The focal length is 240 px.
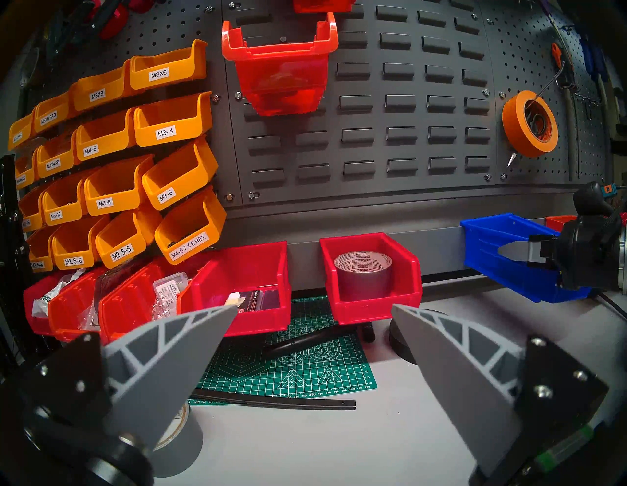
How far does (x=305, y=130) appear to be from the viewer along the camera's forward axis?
1.172ft

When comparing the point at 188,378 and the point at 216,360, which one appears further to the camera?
the point at 216,360

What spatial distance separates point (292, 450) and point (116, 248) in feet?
1.116

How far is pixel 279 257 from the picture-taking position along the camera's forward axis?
1.229 feet

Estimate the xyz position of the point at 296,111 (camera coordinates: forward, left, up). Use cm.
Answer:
(31.0, 2.2, 18.0)

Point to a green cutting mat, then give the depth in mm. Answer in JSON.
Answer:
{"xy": [298, 366], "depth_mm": 331}

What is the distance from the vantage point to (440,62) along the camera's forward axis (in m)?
0.338

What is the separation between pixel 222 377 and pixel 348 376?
0.177m

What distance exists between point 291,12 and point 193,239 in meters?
0.367

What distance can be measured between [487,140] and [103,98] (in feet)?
1.990

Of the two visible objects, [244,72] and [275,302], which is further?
[275,302]

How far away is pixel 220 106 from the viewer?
0.338 meters

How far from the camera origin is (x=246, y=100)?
0.338 metres

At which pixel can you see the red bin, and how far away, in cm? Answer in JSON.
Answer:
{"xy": [369, 270], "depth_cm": 30.3}

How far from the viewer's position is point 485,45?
1.082ft

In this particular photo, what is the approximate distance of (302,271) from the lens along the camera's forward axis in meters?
0.390

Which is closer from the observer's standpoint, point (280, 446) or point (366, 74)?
point (280, 446)

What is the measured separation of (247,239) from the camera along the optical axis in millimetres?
413

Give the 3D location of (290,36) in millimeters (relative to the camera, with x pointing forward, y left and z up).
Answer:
(313, 34, 312)
